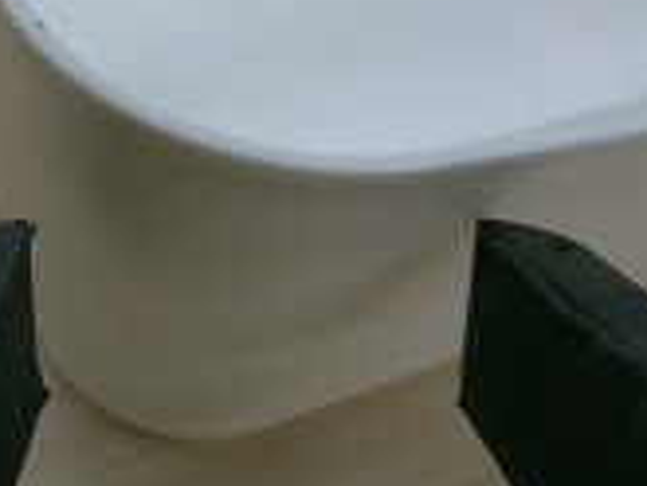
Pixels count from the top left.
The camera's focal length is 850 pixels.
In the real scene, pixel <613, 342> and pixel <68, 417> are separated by 11 cm, point to point.
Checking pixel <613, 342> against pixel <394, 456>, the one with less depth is pixel <613, 342>.
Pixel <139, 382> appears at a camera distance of 14 cm.
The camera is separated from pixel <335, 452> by 17 cm.
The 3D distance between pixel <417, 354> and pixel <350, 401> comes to 2 cm.
